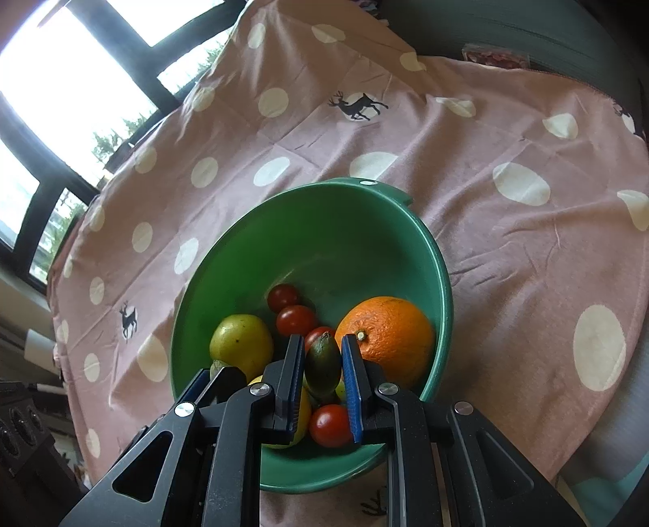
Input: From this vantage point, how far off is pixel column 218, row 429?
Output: About 0.064 m from the camera.
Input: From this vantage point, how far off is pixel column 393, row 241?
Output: About 0.166 m from the camera.
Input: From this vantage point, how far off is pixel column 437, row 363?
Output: About 0.086 m from the camera.
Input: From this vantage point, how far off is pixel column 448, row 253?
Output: About 0.188 m from the camera.
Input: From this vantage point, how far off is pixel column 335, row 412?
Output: About 0.146 m from the camera.
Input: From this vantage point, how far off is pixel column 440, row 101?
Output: About 0.276 m from the camera.
